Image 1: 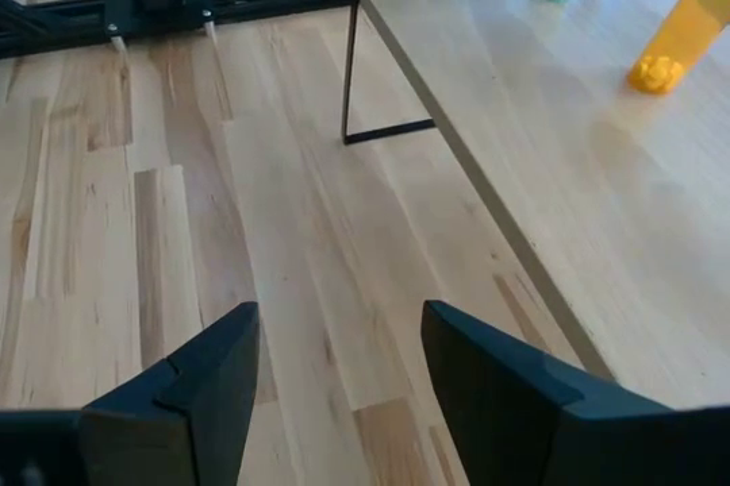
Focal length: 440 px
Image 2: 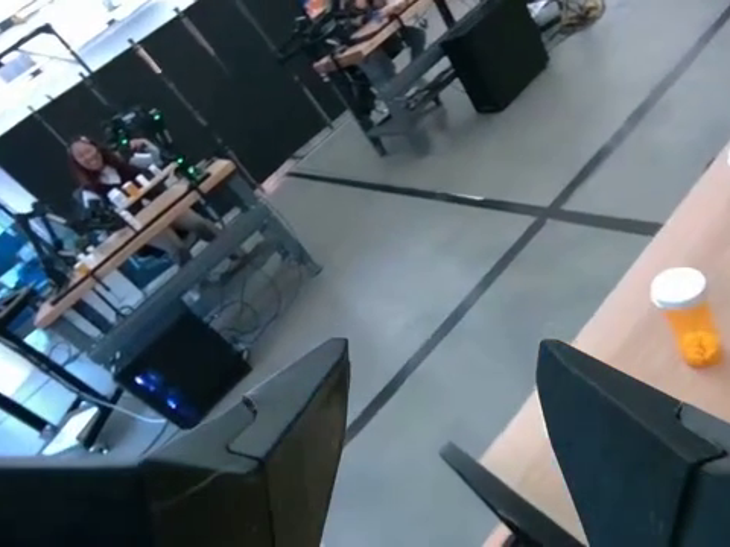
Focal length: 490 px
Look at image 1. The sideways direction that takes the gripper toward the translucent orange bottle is right.
